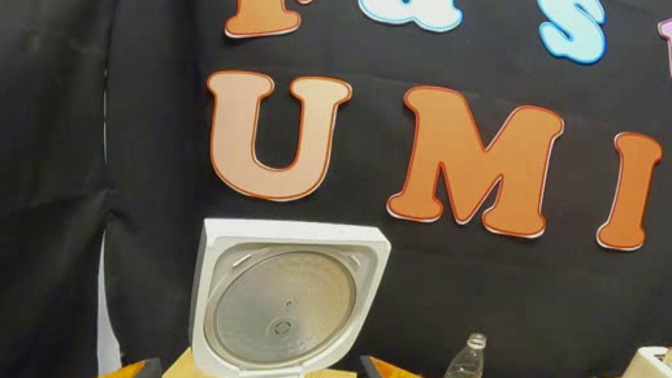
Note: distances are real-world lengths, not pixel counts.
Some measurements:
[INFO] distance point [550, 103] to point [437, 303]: 21.3 in
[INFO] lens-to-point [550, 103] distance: 31.4 in
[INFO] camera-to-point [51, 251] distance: 28.7 in
